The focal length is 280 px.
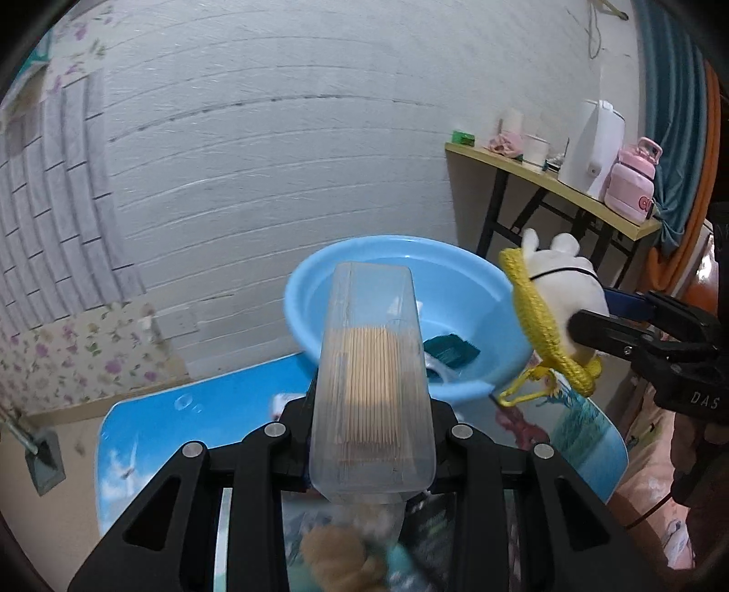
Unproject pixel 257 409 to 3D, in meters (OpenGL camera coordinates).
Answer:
(-0.114, -0.110, -0.263)

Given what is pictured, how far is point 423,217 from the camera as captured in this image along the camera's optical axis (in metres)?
0.834

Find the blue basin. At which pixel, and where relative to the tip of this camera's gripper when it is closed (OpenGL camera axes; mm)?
(469, 291), offset (134, 52, -214)

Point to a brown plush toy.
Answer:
(337,555)

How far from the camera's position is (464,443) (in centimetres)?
7.1

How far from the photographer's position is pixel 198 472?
5.4 centimetres

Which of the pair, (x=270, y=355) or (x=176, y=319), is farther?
(x=270, y=355)

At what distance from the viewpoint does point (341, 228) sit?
2.417 feet

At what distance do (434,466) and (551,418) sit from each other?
28.6 cm

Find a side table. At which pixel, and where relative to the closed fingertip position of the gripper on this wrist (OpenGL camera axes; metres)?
(546,178), offset (0.390, 0.308, -0.335)

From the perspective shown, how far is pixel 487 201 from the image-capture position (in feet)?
2.984

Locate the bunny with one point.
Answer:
(565, 283)

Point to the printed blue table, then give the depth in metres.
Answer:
[151, 437], 0.212 metres

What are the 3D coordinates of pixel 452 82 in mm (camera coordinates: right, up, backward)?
(244, 632, -578)

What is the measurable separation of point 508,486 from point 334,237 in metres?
0.736

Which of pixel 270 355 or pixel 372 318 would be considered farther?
pixel 270 355

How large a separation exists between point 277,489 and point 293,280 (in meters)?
0.235

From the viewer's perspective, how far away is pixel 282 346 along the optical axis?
2.935 feet

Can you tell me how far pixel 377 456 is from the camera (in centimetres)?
7.1

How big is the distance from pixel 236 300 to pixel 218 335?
0.448 feet

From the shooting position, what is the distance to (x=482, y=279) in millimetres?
330

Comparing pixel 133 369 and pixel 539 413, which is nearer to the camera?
pixel 539 413
